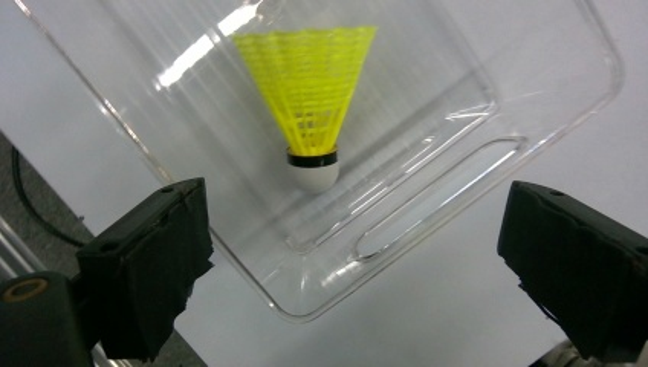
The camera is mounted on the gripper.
1. quick q: the point at (x=398, y=89) under 4 in from the cam? Answer in JSON.
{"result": false}
2. quick q: the point at (x=448, y=228) under 4 in from the cam? Answer in JSON.
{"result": false}
3. quick q: the point at (x=518, y=124) under 6 in from the cam? Answer in JSON.
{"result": false}
4. quick q: the point at (x=457, y=318) under 5 in from the cam? Answer in JSON.
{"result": false}
5. quick q: the point at (x=188, y=20) under 3.4 in from the cam? Answer in JSON.
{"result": false}
6. quick q: the point at (x=49, y=176) under 9.9 in from the cam? Answer in JSON.
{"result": true}
